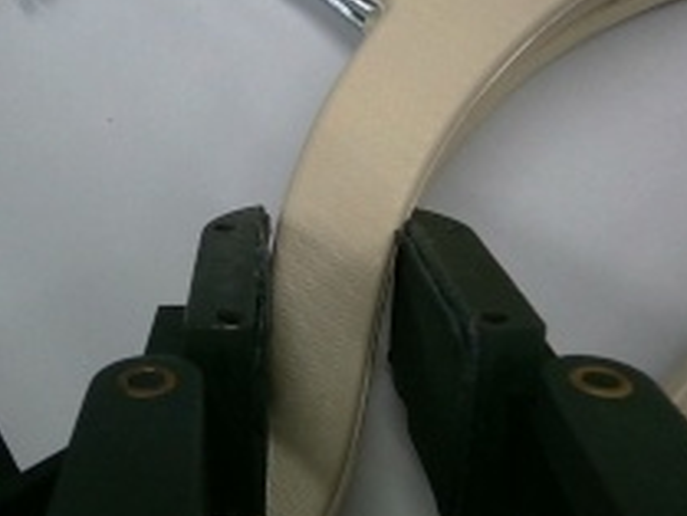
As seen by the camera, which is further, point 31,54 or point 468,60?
point 31,54

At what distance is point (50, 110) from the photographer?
0.432 feet

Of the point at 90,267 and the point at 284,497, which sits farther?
the point at 90,267

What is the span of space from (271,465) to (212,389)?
25 mm

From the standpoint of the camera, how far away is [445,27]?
0.094 metres

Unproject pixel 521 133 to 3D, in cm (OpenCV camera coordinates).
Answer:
(2.9, -2.1, 12.2)

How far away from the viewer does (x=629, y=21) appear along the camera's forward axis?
125mm

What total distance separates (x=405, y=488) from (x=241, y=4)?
0.091 m

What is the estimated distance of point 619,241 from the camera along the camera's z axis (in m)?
0.117

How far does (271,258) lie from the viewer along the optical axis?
0.096 m

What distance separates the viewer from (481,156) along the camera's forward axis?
0.122 metres

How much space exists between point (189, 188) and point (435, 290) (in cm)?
6.0

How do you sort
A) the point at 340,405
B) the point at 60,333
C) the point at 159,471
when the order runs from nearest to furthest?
the point at 159,471 < the point at 340,405 < the point at 60,333

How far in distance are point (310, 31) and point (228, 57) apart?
0.052ft

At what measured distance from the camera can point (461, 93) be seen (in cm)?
9.3

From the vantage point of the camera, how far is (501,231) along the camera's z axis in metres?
0.119

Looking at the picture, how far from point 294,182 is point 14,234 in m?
0.063

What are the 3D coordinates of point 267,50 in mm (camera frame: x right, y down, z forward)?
(-14, -38, 130)

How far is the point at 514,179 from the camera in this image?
0.395 feet

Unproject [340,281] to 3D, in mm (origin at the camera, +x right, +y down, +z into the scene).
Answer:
(-1, 3, 94)

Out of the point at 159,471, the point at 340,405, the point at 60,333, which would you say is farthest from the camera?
the point at 60,333

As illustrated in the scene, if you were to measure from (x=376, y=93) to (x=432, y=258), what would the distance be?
24 mm

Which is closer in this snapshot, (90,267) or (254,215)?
(254,215)
